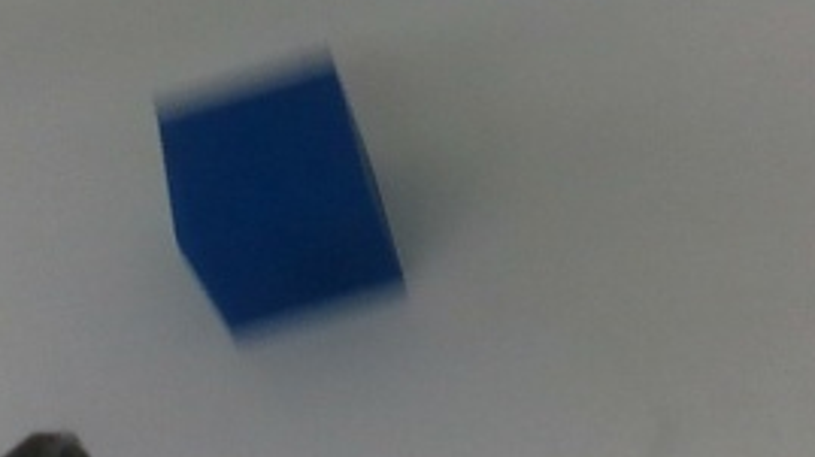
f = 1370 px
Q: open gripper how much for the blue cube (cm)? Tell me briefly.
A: From the image, the width of the blue cube is estimated at 5.2 cm.
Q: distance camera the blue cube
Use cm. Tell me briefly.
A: The blue cube has a depth from the camera of 34.3 cm.
